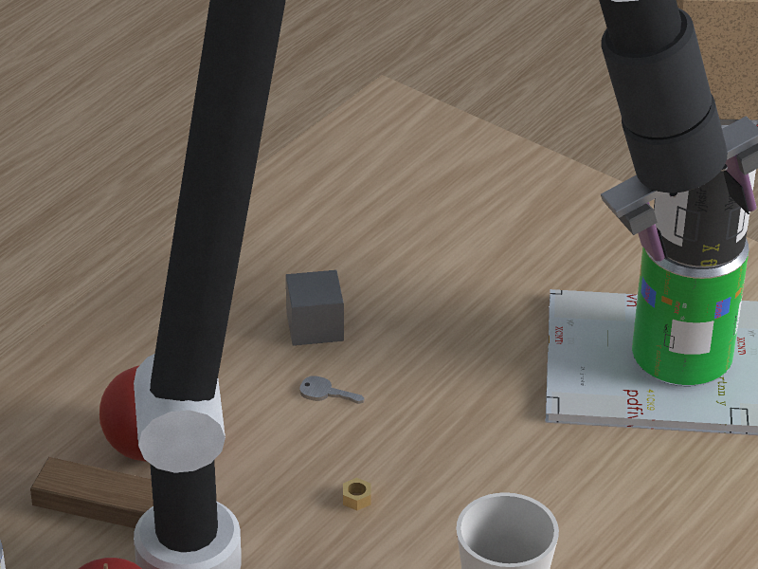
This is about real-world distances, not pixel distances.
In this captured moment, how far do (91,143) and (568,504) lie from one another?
195.0 centimetres

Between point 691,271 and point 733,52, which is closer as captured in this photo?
point 733,52

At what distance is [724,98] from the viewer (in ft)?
4.885

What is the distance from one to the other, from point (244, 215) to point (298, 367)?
1.193ft

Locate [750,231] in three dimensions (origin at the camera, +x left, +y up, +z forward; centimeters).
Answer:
(-53.3, 7.5, 324.8)

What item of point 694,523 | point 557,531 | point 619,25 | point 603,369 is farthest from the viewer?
point 603,369

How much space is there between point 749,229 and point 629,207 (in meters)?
1.951

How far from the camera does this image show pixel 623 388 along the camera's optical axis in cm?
164.2

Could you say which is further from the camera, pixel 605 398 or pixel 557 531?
pixel 605 398

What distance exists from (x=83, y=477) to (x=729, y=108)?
50.3 centimetres

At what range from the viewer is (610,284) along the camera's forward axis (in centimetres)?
174.6

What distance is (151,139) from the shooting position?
3.405 meters

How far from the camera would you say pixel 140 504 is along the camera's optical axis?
153.5 centimetres

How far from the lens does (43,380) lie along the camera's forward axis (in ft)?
5.434

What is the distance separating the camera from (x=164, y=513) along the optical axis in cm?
146.1

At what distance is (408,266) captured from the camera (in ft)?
5.776

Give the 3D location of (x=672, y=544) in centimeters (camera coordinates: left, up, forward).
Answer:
(-19.9, -17.6, 153.6)
